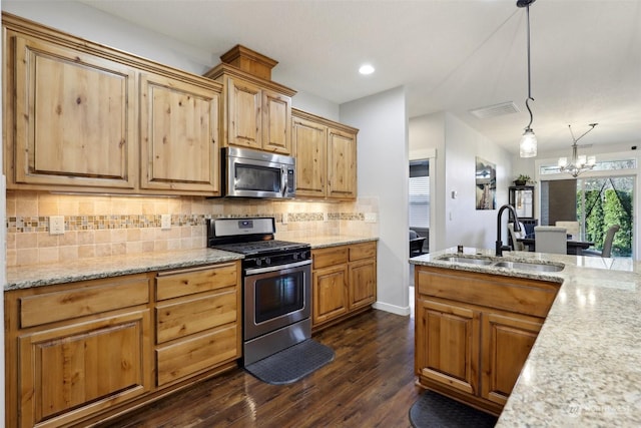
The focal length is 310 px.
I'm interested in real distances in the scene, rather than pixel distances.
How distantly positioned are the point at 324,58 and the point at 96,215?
2325mm

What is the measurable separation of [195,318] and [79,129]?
1403 millimetres

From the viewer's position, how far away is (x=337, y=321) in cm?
334

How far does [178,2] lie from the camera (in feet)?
7.12

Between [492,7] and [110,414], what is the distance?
362 centimetres

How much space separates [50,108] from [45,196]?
589 mm

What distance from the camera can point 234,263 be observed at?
7.77ft

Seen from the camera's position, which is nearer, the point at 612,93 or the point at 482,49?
the point at 482,49

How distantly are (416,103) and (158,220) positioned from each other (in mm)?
3496

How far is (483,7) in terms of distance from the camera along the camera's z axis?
223 cm

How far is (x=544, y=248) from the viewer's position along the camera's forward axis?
4203mm

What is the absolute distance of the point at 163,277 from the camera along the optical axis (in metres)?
1.99

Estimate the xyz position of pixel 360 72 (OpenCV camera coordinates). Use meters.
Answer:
(0.41, -1.47, 3.26)

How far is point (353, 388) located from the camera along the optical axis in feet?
7.16

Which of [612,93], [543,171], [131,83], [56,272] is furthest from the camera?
[543,171]

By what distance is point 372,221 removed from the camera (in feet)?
12.8

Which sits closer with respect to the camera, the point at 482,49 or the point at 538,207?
the point at 482,49

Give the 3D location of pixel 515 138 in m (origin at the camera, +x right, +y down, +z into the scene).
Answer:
(3.98, -1.53, 6.41)

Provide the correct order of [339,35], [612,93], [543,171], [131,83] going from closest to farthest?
1. [131,83]
2. [339,35]
3. [612,93]
4. [543,171]

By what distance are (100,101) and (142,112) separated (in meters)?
0.24

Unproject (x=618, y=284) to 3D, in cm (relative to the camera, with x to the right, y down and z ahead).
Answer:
(133, 31, 141)

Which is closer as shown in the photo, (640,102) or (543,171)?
(640,102)

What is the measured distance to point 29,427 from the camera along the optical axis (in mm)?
1562
